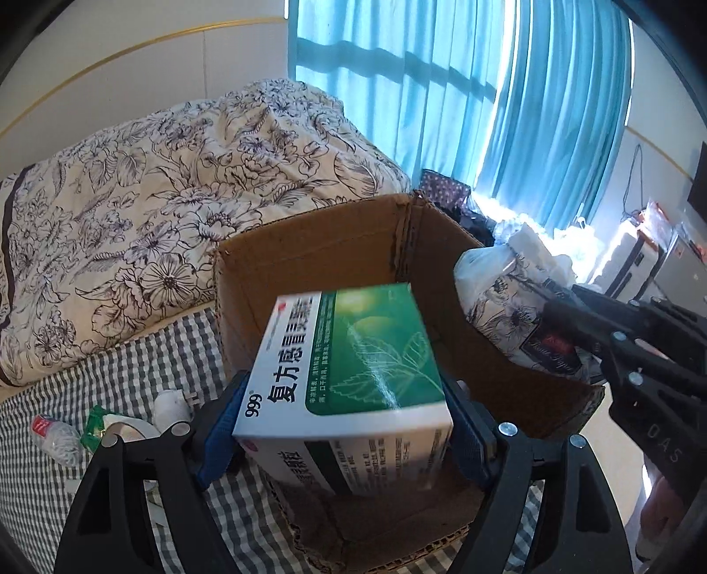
- distance camera to the open cardboard box at pixel [318, 256] (mm): 287
- closer to camera (the point at [399, 199] vs the green-and-white medicine box at pixel [349, 375]): green-and-white medicine box at pixel [349, 375]
- distance from camera to the point at [406, 373] (mm): 95
- estimated depth of the point at [392, 84] (mm): 1057
- the point at [464, 461] camera depth (mm): 73
- lens-to-point at [540, 186] distance (mm): 1449
- range to the point at [218, 302] (mm): 183
- depth to the point at [133, 283] (mm): 308
